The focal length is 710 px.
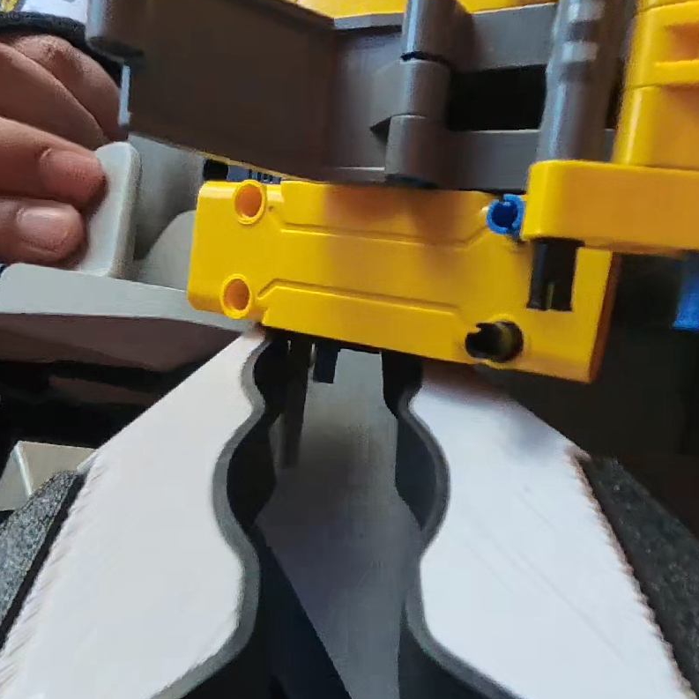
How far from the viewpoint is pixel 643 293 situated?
106 millimetres

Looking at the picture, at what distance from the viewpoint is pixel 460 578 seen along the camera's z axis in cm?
7.8

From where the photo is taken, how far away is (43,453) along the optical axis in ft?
4.15

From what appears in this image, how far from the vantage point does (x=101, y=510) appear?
86mm

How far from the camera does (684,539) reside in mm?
84

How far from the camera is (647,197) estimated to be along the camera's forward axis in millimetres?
77
